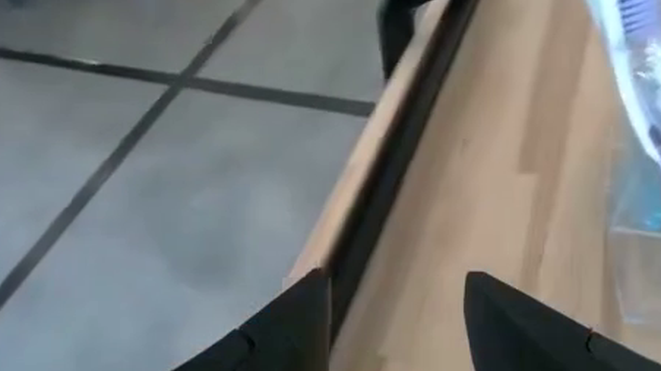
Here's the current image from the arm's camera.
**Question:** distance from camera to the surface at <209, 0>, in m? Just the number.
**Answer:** 2.44

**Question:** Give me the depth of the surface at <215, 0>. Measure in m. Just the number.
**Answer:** 2.42

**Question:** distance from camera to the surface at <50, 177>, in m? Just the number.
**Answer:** 1.82

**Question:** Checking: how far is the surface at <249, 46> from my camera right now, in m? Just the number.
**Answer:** 2.13

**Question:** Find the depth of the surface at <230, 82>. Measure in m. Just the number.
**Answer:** 1.98

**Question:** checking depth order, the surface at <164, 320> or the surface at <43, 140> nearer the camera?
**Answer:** surface at <164, 320>

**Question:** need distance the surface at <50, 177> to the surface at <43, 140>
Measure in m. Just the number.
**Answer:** 0.24

